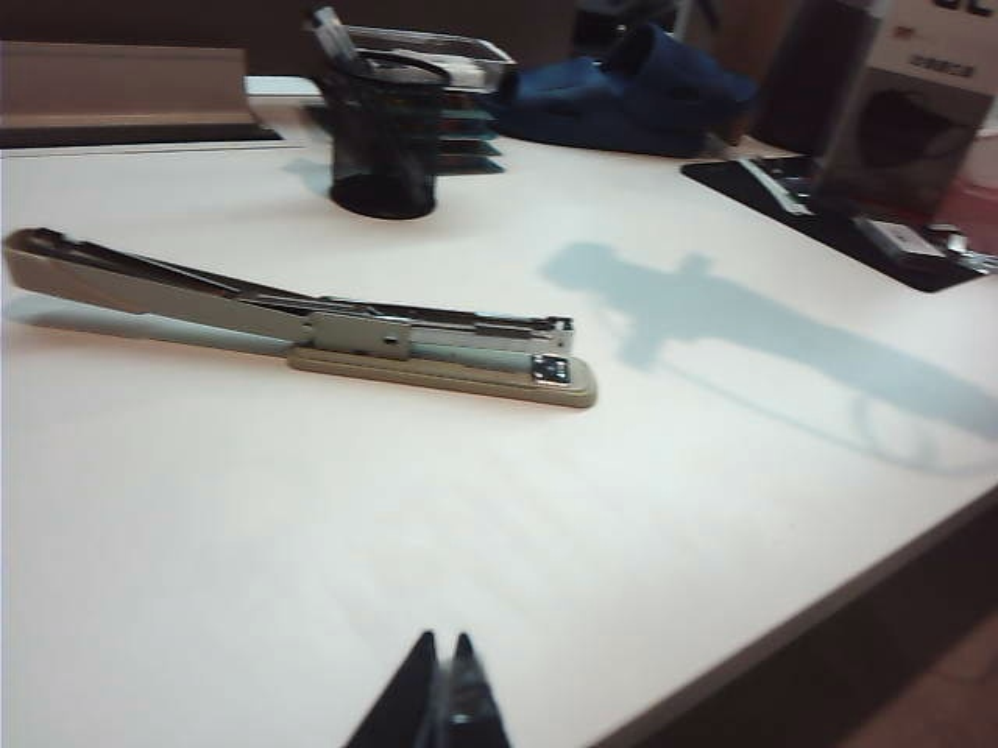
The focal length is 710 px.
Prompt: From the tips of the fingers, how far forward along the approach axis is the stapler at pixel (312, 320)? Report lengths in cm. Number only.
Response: 25.9

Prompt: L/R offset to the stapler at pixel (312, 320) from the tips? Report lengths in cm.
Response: left 9.3

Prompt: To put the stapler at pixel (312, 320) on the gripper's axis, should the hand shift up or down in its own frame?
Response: down

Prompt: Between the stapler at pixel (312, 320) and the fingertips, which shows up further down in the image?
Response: the fingertips

